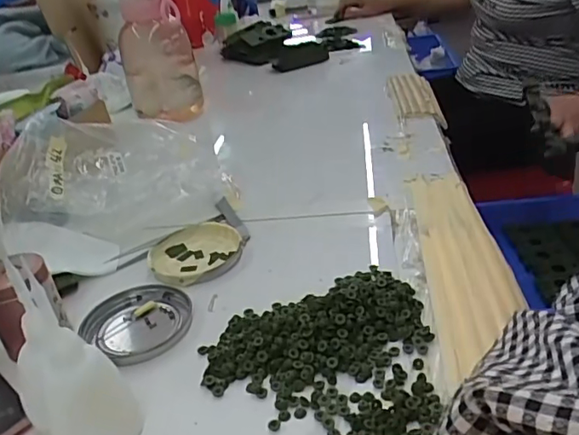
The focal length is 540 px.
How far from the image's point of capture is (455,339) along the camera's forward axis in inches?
13.67

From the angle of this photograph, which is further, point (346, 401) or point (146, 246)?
point (146, 246)

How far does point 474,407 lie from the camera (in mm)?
194

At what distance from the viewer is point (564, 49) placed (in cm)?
109.7

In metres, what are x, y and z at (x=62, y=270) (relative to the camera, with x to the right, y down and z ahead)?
(-0.189, 0.045, 0.464)

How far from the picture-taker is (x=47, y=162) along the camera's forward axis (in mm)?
520

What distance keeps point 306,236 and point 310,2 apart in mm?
1398

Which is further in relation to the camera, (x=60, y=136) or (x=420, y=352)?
(x=60, y=136)

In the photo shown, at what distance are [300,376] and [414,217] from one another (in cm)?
21.2

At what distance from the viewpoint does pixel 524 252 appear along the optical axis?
1.06m

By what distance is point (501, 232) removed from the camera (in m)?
1.11

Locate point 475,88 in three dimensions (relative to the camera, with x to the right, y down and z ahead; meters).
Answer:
(0.439, -0.304, 1.268)

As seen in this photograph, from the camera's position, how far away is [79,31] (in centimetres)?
104.0

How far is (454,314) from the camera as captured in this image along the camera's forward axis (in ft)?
1.21

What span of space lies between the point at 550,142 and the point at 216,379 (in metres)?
0.70

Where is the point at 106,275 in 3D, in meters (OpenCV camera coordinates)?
(-0.157, 0.050, 0.477)

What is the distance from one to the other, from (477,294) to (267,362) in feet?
0.53

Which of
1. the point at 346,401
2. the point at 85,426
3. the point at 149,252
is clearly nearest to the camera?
the point at 85,426

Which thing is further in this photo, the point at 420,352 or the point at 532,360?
the point at 420,352

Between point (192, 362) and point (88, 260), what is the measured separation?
17.4 centimetres

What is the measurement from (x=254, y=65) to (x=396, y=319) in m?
0.90

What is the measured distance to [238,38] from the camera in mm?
1139

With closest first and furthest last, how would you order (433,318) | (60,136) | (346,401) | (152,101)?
(346,401) → (433,318) → (60,136) → (152,101)
